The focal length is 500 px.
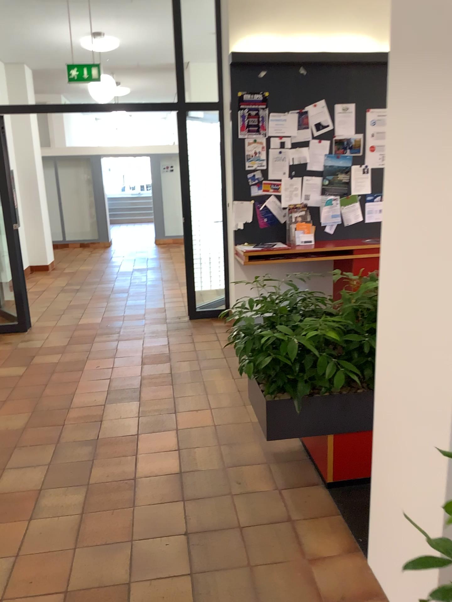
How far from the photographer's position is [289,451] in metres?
2.97

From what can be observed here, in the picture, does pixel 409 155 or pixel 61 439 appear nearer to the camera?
pixel 409 155

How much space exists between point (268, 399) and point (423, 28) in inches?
66.7

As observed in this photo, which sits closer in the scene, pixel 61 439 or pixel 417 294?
pixel 417 294

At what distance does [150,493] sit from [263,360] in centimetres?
95

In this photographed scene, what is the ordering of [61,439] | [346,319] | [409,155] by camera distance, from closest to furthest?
[409,155] → [346,319] → [61,439]

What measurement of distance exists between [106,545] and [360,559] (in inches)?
43.9

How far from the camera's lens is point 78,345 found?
16.1ft

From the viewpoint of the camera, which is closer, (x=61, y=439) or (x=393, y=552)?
(x=393, y=552)

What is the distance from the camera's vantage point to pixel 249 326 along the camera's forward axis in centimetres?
252

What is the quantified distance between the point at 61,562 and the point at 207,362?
95.4 inches

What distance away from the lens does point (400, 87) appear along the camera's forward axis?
156 centimetres

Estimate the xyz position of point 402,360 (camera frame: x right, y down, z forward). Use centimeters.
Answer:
(59, 22, 167)

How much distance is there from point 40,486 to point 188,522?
2.89ft

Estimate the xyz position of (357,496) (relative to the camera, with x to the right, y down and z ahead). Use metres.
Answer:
(0.66, 1.01, 2.50)

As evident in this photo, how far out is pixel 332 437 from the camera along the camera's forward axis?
2559mm

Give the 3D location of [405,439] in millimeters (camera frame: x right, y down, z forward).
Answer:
(608, 492, 1689)

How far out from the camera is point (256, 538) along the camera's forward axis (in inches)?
89.1

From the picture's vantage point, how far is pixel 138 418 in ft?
11.3

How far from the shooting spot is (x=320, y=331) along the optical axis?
92.5 inches

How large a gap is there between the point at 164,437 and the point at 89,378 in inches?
48.0

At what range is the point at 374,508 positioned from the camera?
1.92 meters

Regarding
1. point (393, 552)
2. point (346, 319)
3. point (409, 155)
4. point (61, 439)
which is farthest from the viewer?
point (61, 439)
